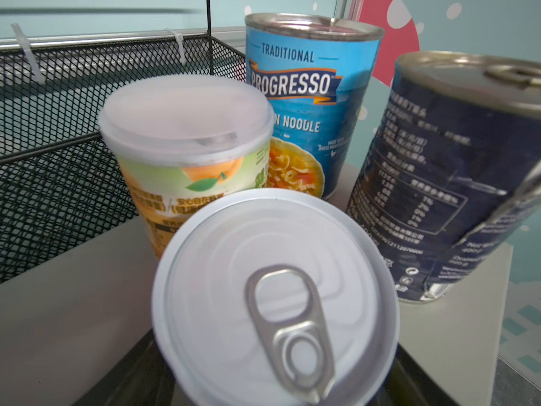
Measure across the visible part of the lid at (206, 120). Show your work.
Actual span ≈ 7.0 cm
Endpoints: (98, 120), (272, 120)
Span in pixels = 272 − 98 = 174 px
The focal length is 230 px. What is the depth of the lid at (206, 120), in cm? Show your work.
Distance = focal length × actual span ÷ span in pixels = 230 × 7.0 ÷ 174 = 9.3 cm
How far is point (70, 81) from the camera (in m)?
0.227
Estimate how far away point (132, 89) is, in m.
0.107
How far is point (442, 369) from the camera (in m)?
0.110
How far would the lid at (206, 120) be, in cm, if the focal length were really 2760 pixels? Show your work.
Distance = focal length × actual span ÷ span in pixels = 2760 × 7.0 ÷ 174 = 111.0 cm
